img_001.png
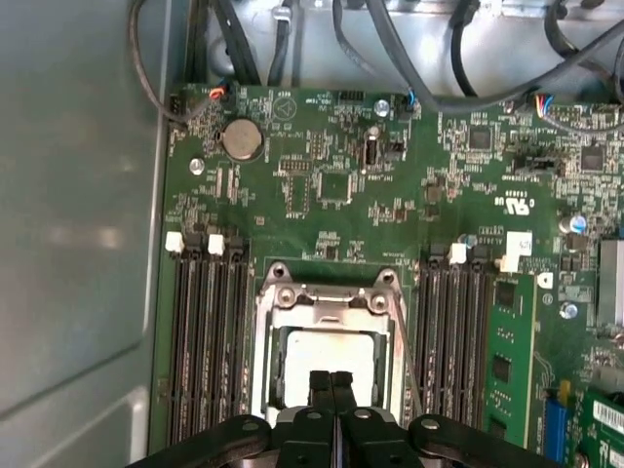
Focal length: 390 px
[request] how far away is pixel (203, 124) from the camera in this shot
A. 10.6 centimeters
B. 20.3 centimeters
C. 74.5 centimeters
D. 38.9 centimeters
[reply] B.
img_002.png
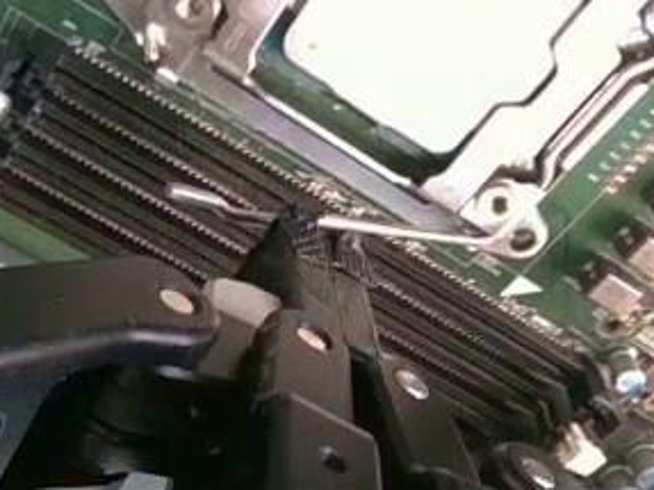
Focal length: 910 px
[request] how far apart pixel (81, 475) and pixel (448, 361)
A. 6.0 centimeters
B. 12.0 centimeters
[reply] B.
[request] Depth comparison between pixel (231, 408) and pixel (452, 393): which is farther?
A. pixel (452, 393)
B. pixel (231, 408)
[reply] A.
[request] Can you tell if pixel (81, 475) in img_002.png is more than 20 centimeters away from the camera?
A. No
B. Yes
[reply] A.
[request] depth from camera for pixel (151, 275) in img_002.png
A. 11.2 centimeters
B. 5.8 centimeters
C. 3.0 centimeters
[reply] A.
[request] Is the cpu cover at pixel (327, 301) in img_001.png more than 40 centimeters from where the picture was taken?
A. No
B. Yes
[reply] A.
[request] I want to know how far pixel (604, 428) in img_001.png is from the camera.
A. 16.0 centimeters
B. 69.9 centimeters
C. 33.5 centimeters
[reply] A.
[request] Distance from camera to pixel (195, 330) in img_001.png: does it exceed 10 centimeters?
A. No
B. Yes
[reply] B.
